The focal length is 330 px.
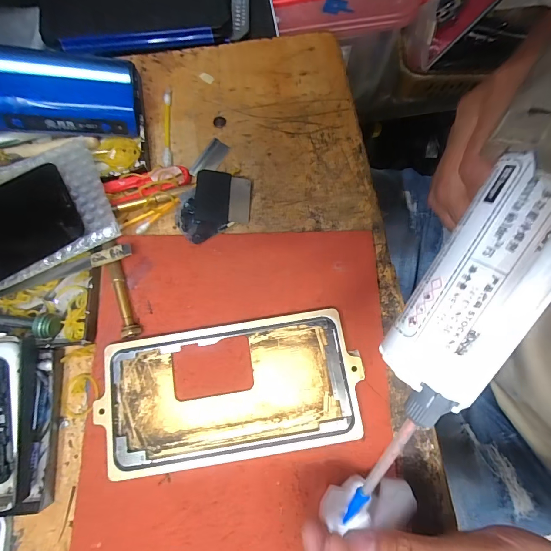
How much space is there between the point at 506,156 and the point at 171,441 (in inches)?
9.21

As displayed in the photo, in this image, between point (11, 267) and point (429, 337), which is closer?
point (429, 337)

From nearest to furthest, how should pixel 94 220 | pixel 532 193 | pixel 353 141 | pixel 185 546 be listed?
pixel 532 193, pixel 185 546, pixel 94 220, pixel 353 141

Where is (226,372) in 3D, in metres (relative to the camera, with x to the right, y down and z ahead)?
(-0.034, 0.066, 0.228)

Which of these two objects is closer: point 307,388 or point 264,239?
point 307,388

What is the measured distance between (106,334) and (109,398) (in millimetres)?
44

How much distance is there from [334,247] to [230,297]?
0.277ft

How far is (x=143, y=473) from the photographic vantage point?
0.678ft

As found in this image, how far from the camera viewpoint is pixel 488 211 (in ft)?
0.405

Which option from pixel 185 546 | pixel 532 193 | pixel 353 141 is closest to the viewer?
pixel 532 193

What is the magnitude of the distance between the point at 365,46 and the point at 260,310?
335 millimetres

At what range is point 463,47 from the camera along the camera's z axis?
0.420 m

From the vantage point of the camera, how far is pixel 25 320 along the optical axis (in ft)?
0.740

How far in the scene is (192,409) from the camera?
221 mm

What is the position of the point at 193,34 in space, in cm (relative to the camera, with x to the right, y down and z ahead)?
(-7.4, -21.9, 30.3)

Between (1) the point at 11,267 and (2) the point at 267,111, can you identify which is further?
(1) the point at 11,267

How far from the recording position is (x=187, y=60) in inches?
11.67

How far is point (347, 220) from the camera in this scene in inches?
10.22

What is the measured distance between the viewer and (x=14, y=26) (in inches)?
14.70

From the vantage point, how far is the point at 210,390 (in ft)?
0.739

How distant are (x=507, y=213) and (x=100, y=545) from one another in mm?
279

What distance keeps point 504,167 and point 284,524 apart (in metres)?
0.224

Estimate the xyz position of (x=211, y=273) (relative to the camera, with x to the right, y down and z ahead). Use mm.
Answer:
(-47, -1, 244)
